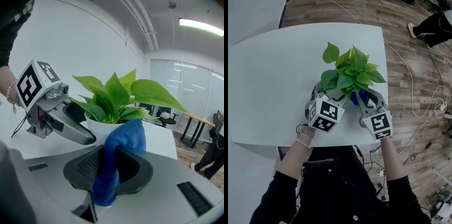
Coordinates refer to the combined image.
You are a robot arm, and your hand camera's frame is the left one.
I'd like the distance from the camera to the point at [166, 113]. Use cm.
Around 164.4 cm
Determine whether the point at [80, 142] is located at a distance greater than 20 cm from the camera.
No
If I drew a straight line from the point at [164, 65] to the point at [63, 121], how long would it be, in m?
Around 2.873 m
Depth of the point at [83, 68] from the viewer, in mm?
Around 692 mm
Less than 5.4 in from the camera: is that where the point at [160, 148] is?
No
